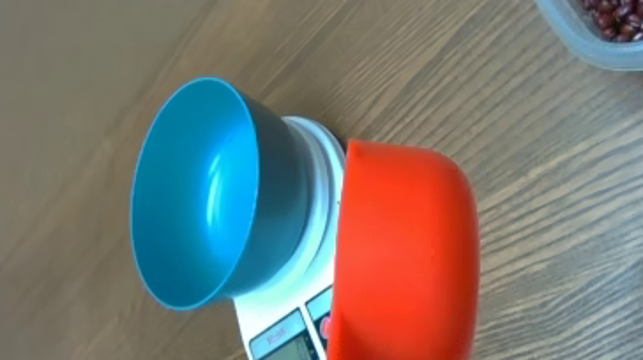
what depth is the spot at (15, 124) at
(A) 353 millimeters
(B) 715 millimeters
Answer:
(B)
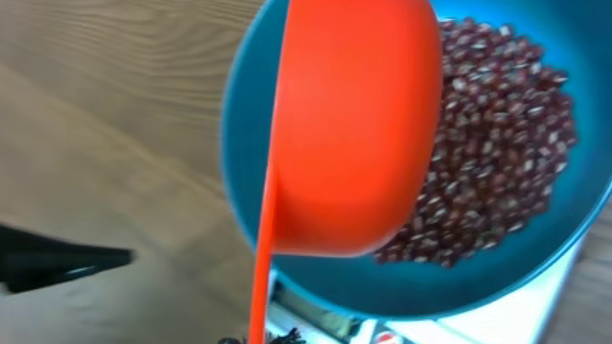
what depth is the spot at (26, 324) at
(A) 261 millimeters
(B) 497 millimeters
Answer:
(B)
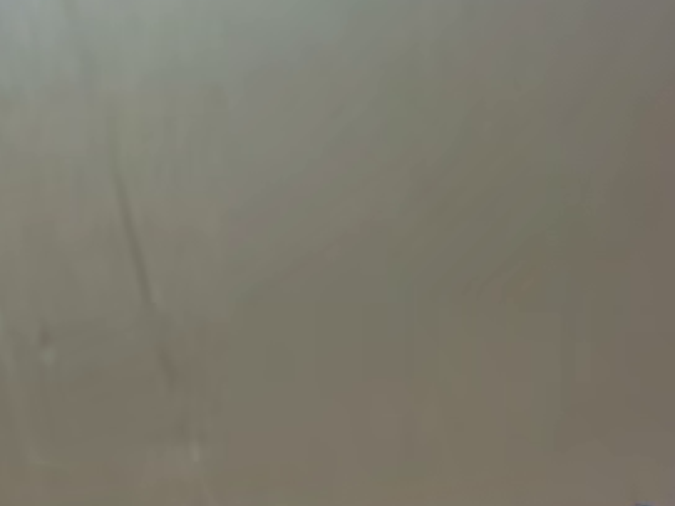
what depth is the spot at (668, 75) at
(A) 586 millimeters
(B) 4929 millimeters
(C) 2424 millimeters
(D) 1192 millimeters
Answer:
(A)
